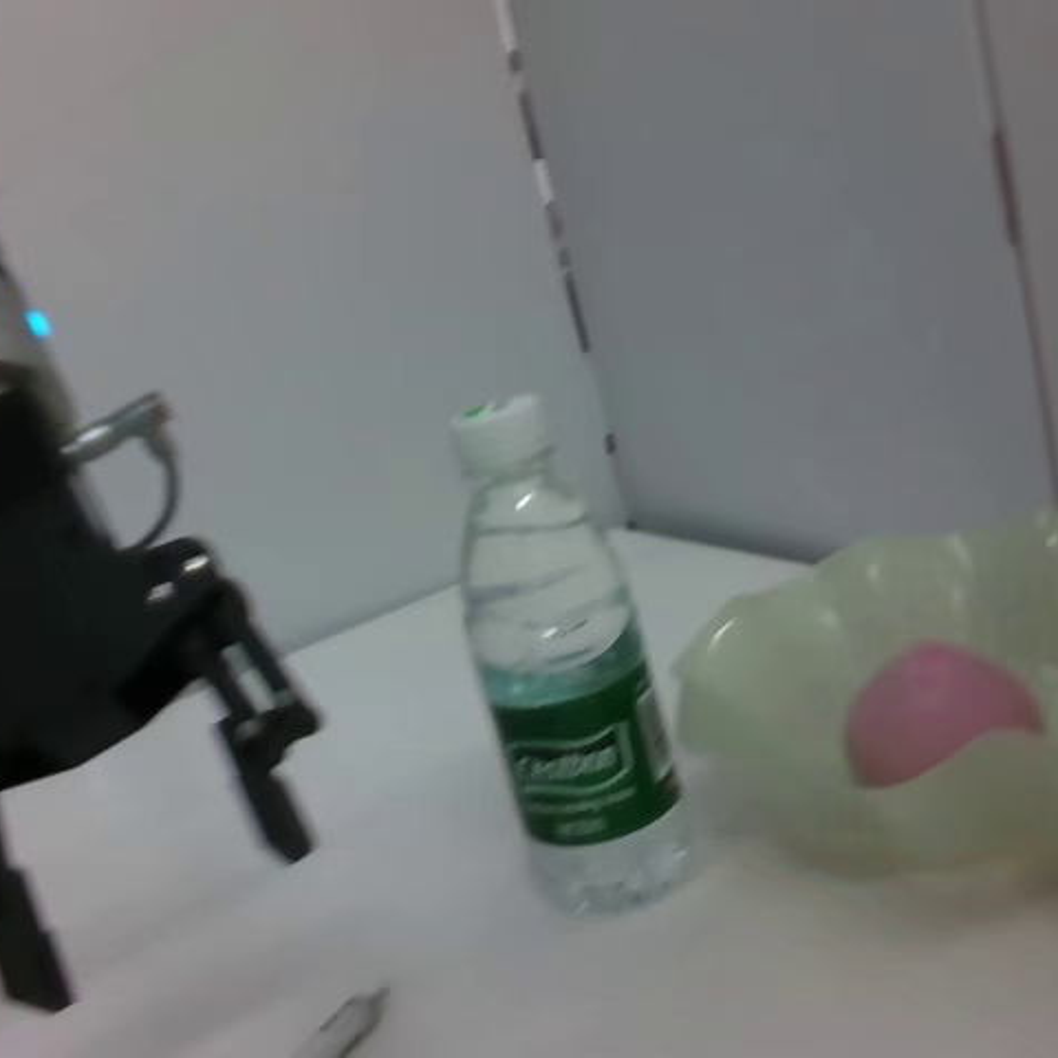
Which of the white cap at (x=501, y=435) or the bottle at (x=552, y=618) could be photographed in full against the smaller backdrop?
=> the white cap
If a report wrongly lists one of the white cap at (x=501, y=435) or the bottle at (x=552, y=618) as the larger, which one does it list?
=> the white cap
